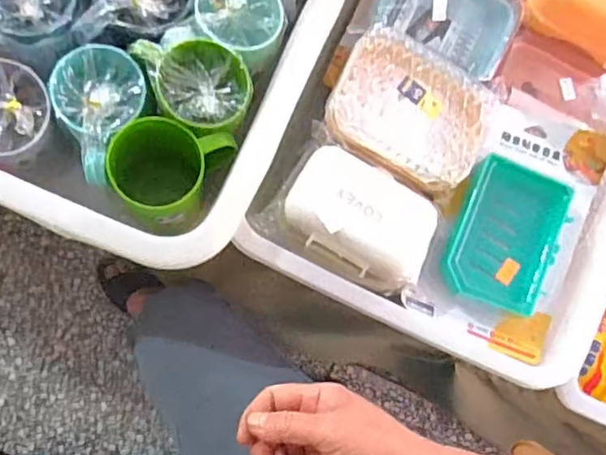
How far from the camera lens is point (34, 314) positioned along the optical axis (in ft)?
3.326

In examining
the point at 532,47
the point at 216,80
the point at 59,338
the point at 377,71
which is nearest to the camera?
the point at 377,71

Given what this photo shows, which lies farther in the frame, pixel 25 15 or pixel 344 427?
pixel 25 15

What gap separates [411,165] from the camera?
0.507 m

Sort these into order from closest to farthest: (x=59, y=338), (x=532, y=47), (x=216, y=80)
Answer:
(x=216, y=80) → (x=532, y=47) → (x=59, y=338)

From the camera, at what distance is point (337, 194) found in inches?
19.11

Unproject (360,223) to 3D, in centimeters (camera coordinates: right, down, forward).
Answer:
(4.7, -0.1, 48.3)

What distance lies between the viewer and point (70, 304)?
3.353ft

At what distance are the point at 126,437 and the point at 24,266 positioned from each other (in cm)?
35.8

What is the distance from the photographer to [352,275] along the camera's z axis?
493 mm

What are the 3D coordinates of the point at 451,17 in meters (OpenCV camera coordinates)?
(0.146, -0.203, 0.613)

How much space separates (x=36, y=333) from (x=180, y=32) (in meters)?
0.687

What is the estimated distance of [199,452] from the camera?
0.526m

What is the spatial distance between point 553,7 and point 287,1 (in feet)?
0.805

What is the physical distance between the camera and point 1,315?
3.299 ft

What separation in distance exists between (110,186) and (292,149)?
0.164m

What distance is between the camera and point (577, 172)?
0.560 metres

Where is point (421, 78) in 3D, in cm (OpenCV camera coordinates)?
(9.7, -12.0, 50.4)

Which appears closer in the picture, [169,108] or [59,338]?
[169,108]

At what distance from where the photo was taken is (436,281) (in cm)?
53.1

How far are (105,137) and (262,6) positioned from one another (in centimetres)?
19.4

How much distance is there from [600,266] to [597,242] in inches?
0.91

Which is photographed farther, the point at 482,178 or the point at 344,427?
the point at 482,178
